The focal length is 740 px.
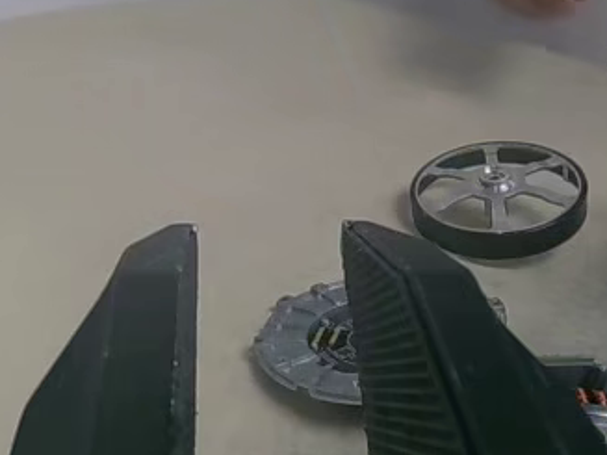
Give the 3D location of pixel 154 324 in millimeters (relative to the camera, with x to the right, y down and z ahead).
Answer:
(-15, 10, 72)

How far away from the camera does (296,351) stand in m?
0.245

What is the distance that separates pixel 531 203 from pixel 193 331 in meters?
0.318

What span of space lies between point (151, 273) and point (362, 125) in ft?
1.338

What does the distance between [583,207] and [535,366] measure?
299mm

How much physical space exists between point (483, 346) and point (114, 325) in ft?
0.115

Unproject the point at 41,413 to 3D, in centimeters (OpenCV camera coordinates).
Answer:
(-2.4, 1.7, 6.4)

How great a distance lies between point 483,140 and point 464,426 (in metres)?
0.425

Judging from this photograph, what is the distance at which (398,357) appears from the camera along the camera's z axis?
0.079 meters

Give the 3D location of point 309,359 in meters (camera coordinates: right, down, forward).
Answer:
(0.001, 0.042, 0.240)

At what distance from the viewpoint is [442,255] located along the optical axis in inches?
3.37

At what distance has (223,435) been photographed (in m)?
0.217

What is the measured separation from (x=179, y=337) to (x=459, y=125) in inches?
17.62

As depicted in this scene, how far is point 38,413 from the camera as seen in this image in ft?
0.211

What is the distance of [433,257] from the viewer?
0.278 ft

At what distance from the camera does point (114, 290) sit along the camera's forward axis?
0.248 ft

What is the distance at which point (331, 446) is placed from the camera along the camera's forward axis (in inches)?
8.55

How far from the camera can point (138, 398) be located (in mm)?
64
